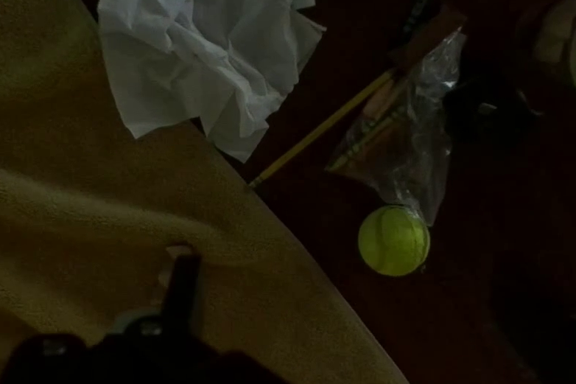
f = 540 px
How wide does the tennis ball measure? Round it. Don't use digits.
six centimetres
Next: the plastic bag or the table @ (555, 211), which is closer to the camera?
the plastic bag
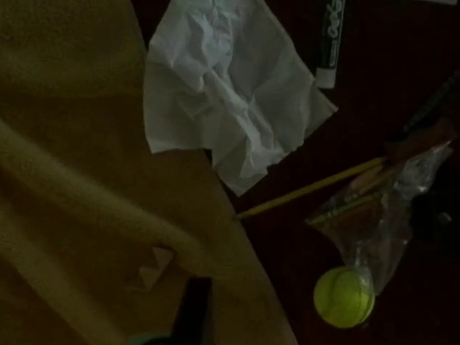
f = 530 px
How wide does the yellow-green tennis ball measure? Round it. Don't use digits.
six centimetres
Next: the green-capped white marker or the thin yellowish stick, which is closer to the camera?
the green-capped white marker
